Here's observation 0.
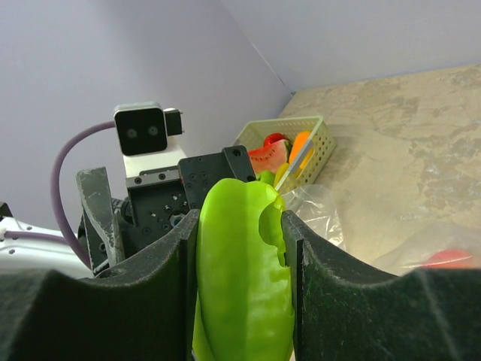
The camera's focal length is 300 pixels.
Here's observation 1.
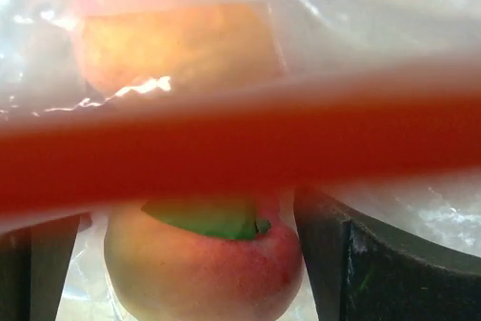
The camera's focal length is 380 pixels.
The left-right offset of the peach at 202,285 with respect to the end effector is 5 millimetres to the right.
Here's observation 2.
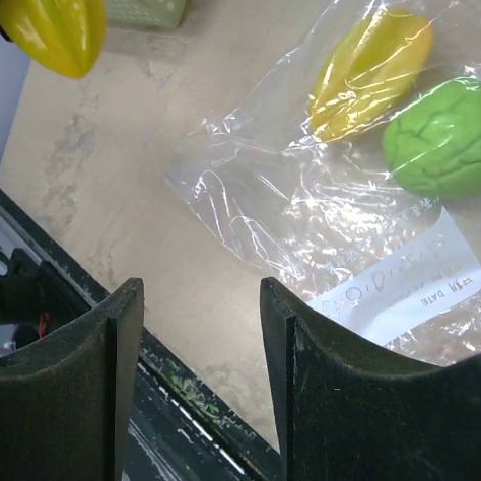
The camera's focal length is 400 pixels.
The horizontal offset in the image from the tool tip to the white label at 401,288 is 114 millimetres to the right.
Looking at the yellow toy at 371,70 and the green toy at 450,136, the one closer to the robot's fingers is the green toy.
